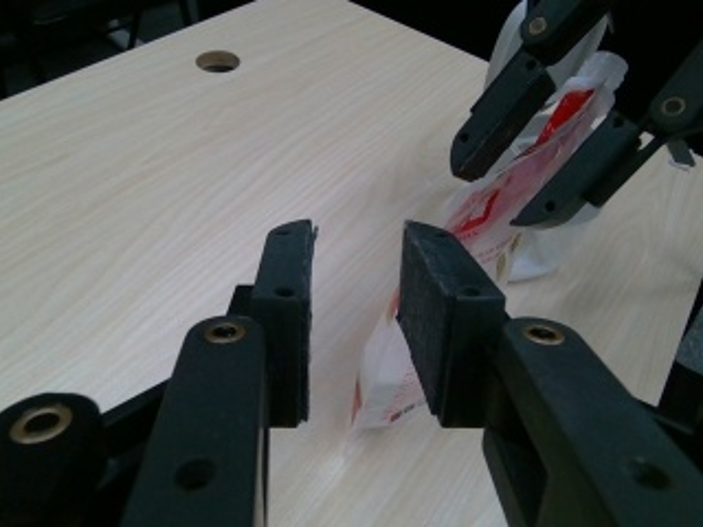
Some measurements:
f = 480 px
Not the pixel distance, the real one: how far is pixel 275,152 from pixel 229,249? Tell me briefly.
Estimated: 124 millimeters.
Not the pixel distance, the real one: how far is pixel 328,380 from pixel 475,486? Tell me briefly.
Estimated: 106 millimeters.
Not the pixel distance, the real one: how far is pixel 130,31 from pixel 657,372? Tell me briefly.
Estimated: 1686 millimeters.
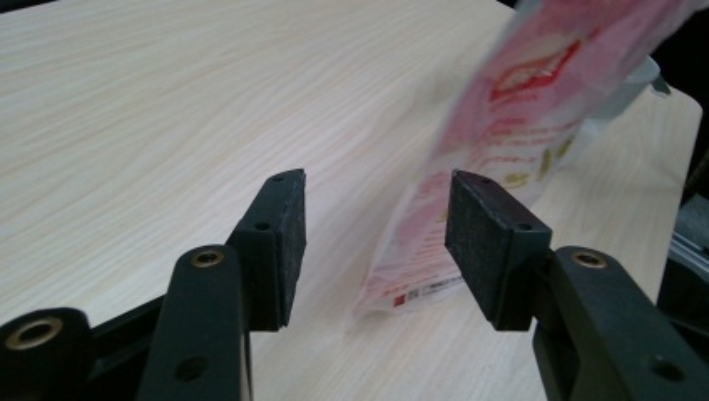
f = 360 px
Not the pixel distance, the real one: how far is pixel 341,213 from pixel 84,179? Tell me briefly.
Estimated: 182 millimeters.
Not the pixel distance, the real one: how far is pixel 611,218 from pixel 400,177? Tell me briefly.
Estimated: 190 millimeters.
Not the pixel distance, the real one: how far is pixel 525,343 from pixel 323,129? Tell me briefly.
Estimated: 226 millimeters.
